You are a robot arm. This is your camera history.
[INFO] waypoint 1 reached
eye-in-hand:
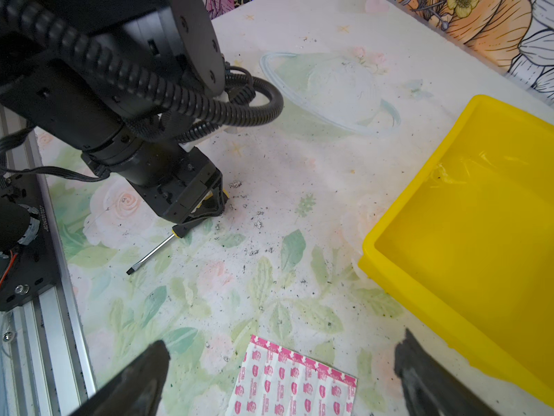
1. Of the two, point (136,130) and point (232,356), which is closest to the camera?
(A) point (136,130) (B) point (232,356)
(A)
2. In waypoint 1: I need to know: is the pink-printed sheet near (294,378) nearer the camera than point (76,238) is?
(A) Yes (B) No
(A)
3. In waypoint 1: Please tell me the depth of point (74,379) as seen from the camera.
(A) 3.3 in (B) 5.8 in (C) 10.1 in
(C)
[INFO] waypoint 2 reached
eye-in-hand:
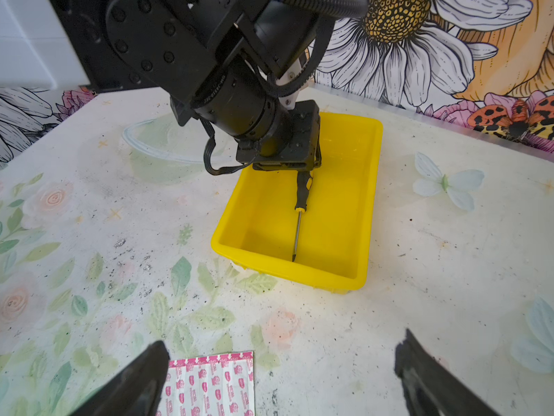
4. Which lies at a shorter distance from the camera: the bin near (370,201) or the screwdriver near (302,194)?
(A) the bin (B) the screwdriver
(A)
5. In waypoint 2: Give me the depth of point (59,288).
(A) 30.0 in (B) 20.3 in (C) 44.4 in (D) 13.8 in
(D)
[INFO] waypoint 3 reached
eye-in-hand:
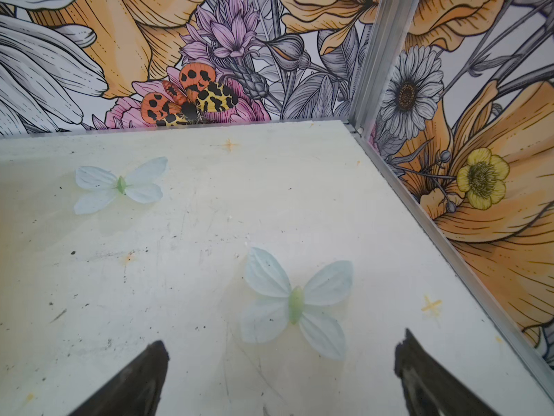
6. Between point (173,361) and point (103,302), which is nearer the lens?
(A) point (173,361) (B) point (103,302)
(A)
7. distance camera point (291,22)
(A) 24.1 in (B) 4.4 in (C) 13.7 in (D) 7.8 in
(C)
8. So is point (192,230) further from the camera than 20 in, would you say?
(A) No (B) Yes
(A)
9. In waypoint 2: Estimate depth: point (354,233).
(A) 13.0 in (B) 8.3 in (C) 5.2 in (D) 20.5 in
(A)
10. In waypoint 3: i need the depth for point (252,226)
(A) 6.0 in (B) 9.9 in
(B)
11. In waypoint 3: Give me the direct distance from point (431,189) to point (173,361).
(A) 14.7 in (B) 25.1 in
(A)
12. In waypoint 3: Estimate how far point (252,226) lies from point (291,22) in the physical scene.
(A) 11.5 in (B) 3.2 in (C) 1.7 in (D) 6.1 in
(A)
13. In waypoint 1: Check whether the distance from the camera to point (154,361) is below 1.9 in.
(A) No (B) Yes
(A)
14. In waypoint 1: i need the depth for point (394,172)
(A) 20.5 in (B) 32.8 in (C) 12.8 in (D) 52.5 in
(C)
